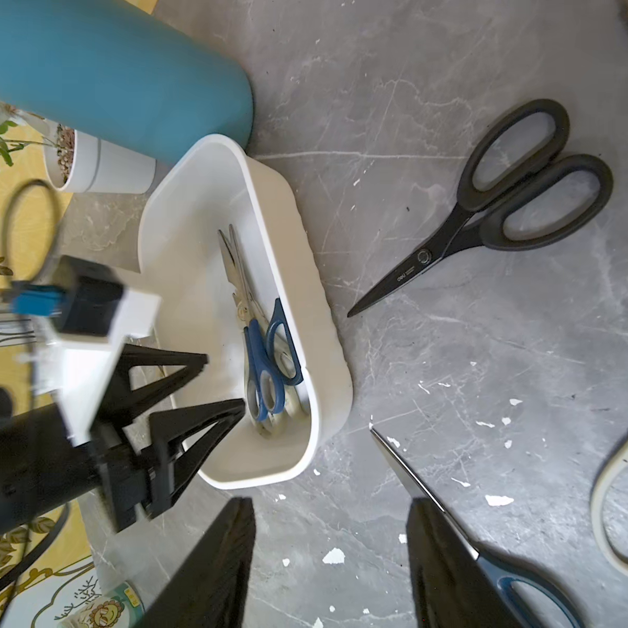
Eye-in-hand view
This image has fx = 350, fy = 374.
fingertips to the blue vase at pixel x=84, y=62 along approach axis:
193 mm.
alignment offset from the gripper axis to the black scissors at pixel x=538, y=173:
Right by 120 mm, then up by 66 mm.
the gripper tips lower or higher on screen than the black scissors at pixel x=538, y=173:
Lower.
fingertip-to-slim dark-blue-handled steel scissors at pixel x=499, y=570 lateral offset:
Right by 110 mm.
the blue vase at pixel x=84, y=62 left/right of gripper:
Left.
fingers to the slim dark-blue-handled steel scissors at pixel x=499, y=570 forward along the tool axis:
69 mm.
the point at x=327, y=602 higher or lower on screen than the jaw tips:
Lower.
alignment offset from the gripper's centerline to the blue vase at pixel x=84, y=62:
Left by 146 mm, then up by 121 mm.
